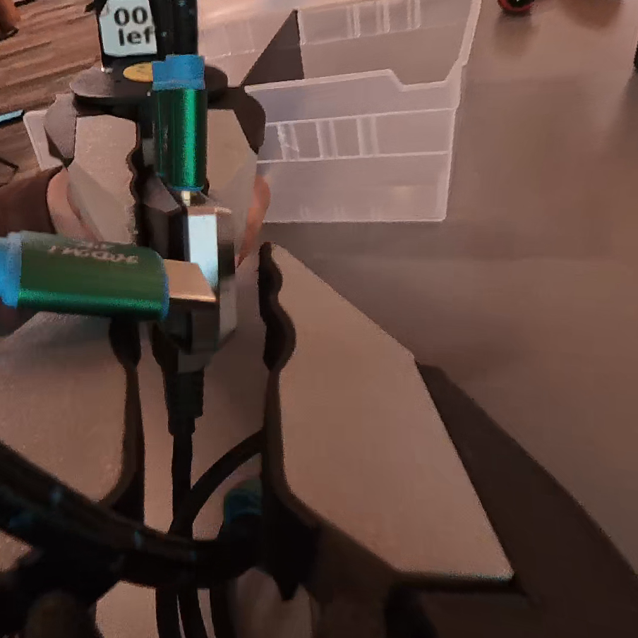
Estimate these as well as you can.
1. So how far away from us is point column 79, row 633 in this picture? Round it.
2in
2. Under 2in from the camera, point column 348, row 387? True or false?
False
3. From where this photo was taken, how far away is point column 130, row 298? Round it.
4in
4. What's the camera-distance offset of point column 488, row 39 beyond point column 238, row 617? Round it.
13in
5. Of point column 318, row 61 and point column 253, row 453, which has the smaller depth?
Point column 253, row 453
